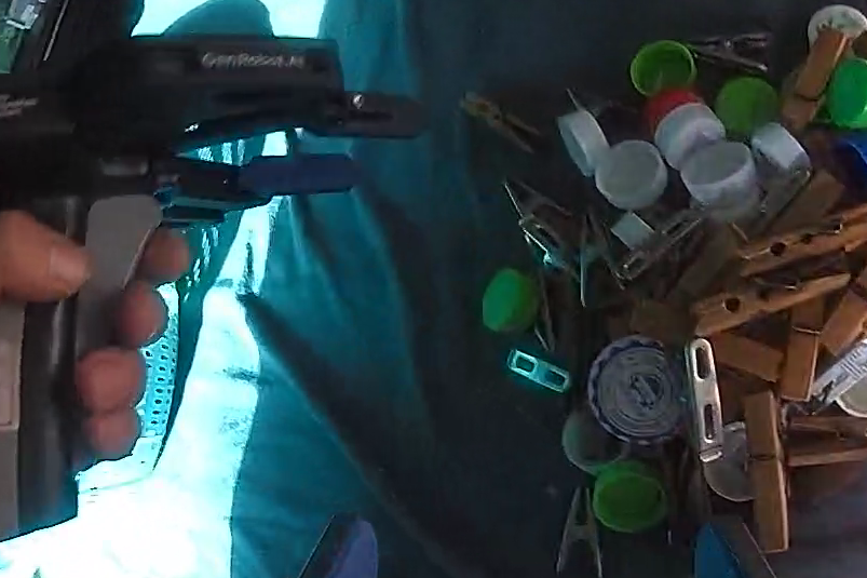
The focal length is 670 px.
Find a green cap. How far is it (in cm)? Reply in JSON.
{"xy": [627, 499], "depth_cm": 24.9}
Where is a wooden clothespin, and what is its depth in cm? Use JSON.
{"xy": [759, 406], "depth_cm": 22.1}
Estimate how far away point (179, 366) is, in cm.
40.5
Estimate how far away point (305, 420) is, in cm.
34.7
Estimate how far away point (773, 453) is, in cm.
21.7
